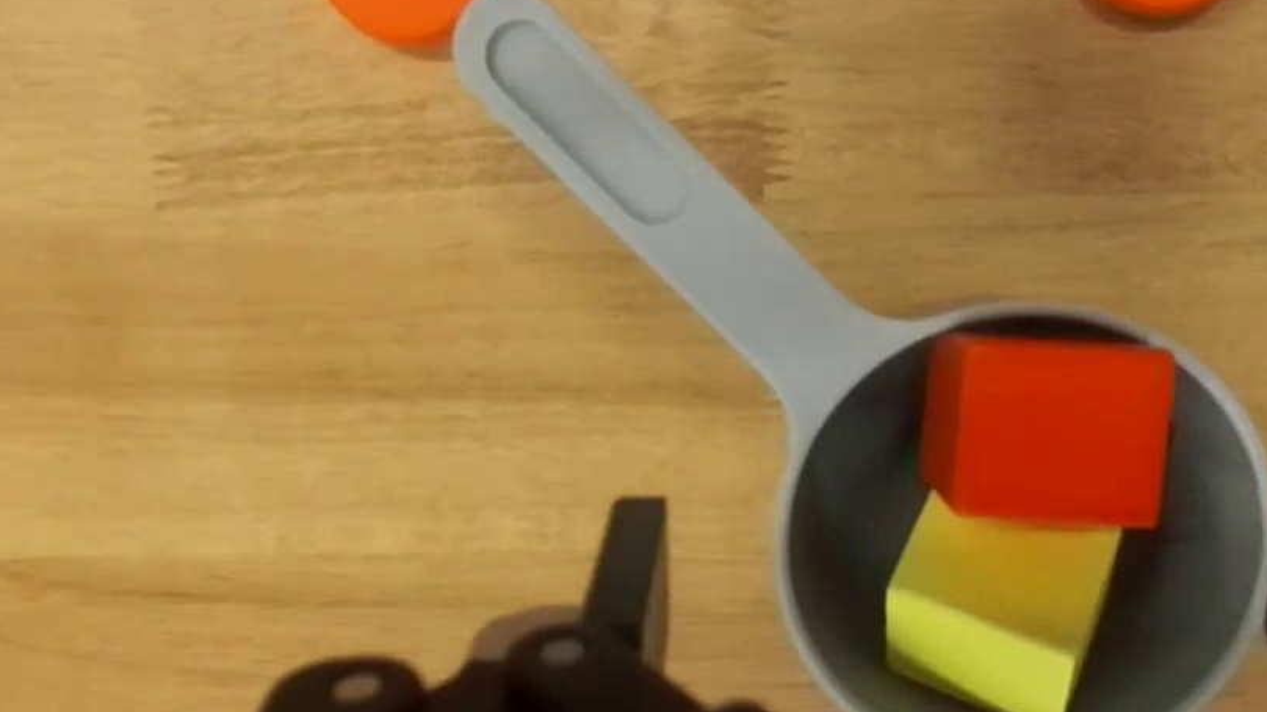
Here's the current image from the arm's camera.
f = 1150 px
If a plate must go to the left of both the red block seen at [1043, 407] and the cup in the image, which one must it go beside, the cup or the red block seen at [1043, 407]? the cup
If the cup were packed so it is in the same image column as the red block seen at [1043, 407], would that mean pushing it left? no
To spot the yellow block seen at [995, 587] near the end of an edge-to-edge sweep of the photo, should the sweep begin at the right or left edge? left
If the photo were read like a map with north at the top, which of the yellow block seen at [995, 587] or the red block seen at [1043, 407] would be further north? the red block
